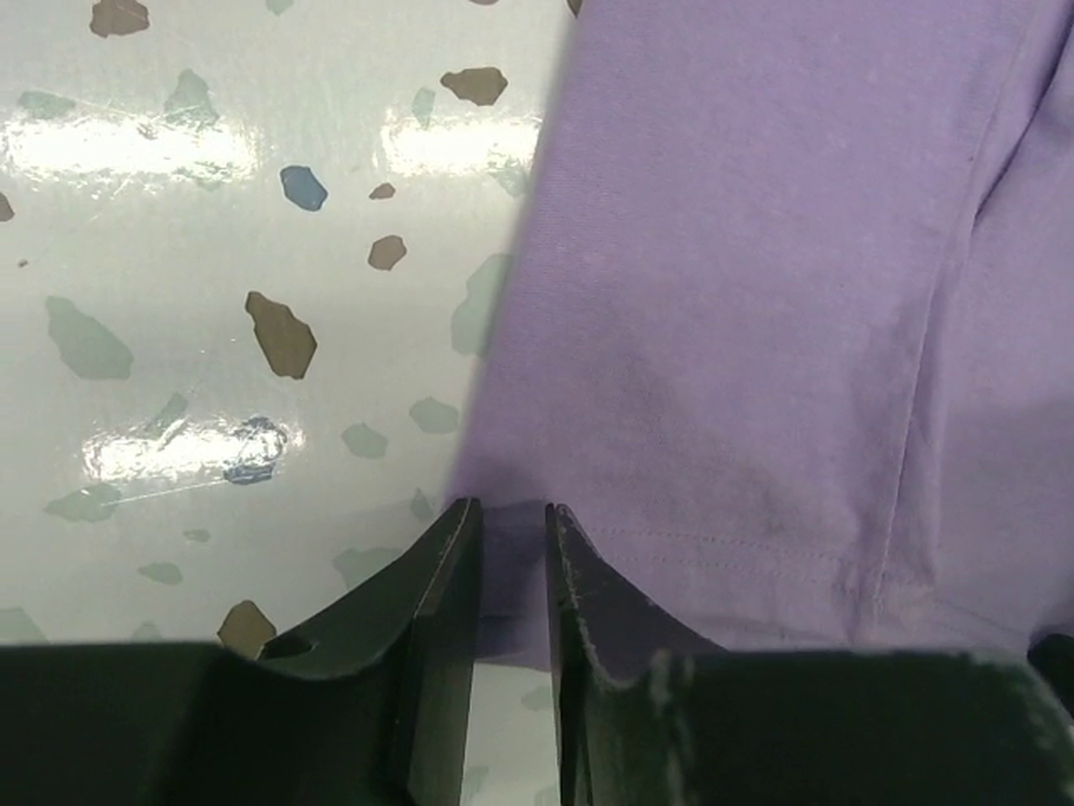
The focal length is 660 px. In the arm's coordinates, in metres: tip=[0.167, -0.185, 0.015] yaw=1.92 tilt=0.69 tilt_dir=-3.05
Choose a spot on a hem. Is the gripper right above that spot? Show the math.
Hem: at (707, 556)
Spot straight below the gripper: (506, 505)
Offset right in the image: about 0.052 m
Offset up in the image: about -0.017 m
Image right, in the arm's axes = (cos(yaw), sin(yaw)) = (cos(1.92), sin(1.92)) = (-0.342, 0.940)
Image up, in the arm's axes = (-sin(yaw), cos(yaw)) = (-0.940, -0.342)
Move = offset right * image right + offset up * image up = 0.052 * (-0.342, 0.940) + (-0.017) * (-0.940, -0.342) = (-0.002, 0.055) m
Target = tip + move = (0.167, -0.185) + (-0.002, 0.055) = (0.165, -0.130) m
Distance to move = sqrt((-0.002)^2 + 0.055^2) = 0.055 m
Lined up (within 0.02 m)? 0.055 >= 0.02, so no
